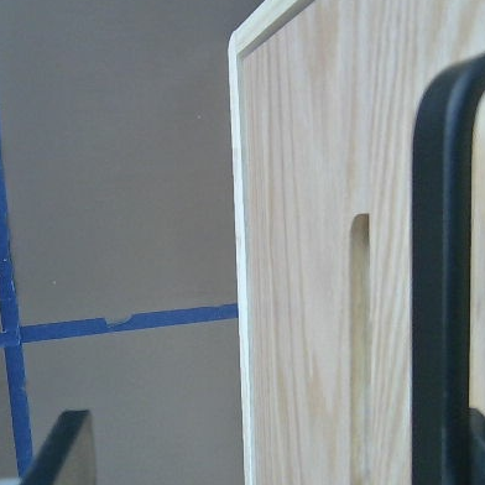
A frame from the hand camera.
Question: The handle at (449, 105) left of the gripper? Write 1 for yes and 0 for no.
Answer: 0

